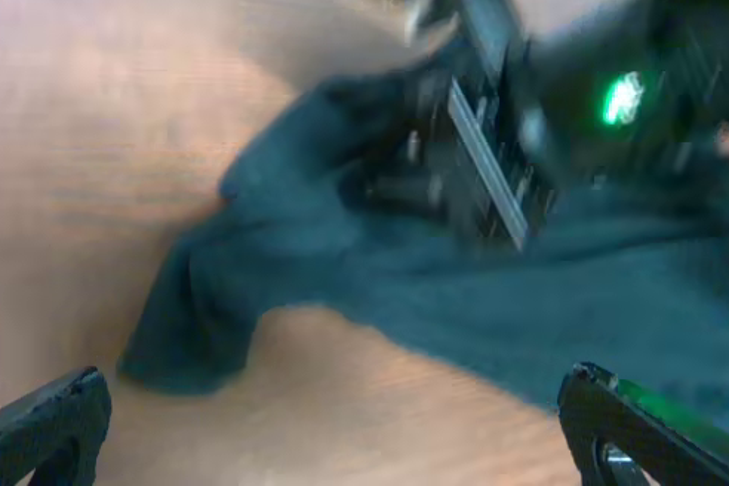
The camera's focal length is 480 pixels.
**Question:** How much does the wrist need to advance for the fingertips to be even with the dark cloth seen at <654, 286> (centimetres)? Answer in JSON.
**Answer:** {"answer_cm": 21.6}

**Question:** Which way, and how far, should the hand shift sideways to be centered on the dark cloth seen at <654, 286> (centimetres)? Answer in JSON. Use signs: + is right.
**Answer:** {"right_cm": 22.7}

